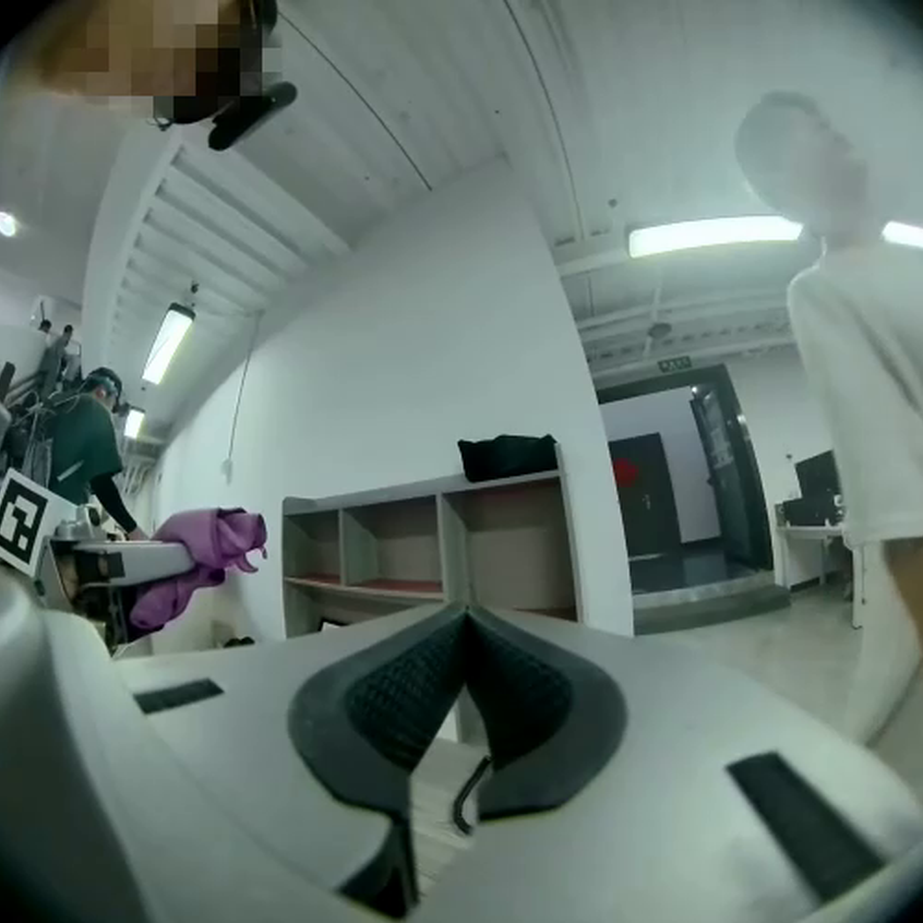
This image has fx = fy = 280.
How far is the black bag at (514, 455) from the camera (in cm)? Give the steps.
Actual size ~ 19.8 cm
Edge pixels: (464, 462), (554, 450)
Size in the image = sqrt((554 - 464)**2 + (462 - 450)**2) = 91 px
Depth = focal length * actual size / size in the image = 280 * 19.8 / 91 = 60.9 cm
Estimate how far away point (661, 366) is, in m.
2.577
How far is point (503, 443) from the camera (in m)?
0.600
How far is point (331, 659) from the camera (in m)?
0.060
